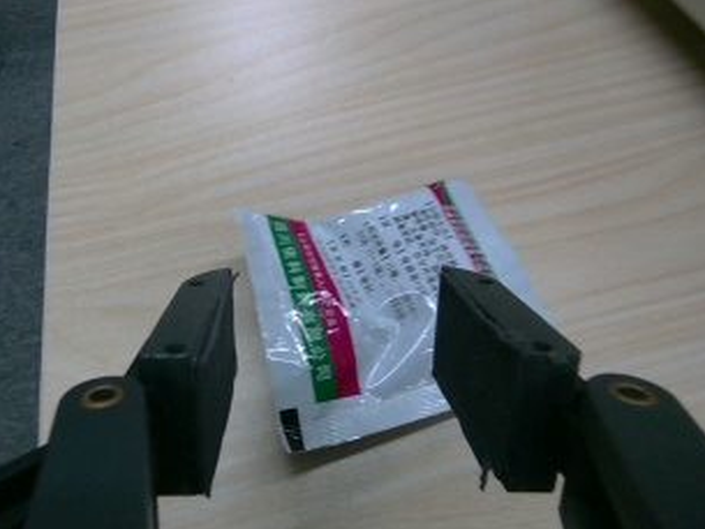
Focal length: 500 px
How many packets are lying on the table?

Just one

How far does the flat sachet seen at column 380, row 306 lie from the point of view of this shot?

14.3 cm

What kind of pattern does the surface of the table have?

Light wood grain

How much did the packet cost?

I can't tell the packet's price from the photo.

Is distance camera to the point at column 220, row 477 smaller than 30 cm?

yes

